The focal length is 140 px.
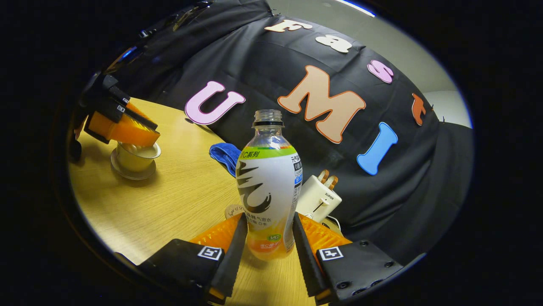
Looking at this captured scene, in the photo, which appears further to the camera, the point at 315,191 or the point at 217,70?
the point at 217,70

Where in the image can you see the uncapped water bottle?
(268,187)

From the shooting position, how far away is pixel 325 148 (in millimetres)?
647

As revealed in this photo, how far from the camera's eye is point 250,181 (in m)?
0.106

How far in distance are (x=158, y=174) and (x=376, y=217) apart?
3.203ft

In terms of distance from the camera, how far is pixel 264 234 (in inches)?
4.55

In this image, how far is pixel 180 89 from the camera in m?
0.607

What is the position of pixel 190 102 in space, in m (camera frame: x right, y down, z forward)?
(-0.484, -0.357, 0.641)

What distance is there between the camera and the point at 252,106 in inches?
25.70

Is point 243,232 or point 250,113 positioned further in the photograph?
point 250,113

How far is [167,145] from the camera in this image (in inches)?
13.04

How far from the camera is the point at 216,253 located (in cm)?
6.1

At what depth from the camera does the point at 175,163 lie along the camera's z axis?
291 mm

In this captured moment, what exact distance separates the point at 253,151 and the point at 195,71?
87.7cm

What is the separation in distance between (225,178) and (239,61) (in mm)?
697

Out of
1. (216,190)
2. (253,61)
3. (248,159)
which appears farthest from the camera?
(253,61)

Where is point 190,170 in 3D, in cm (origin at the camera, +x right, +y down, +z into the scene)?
(-21.8, 4.3, 31.5)

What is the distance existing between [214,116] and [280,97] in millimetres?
366

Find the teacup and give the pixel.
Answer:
(135,159)
